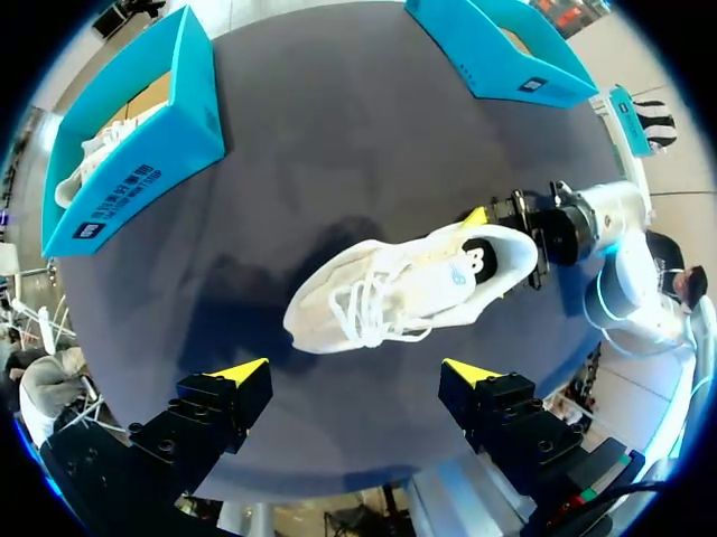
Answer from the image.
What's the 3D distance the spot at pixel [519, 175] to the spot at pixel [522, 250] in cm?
About 20.3cm apart.
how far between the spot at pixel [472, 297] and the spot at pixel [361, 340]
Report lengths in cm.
~12.8cm
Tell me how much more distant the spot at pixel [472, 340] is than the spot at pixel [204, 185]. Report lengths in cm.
The spot at pixel [472, 340] sits 6.1cm further back.
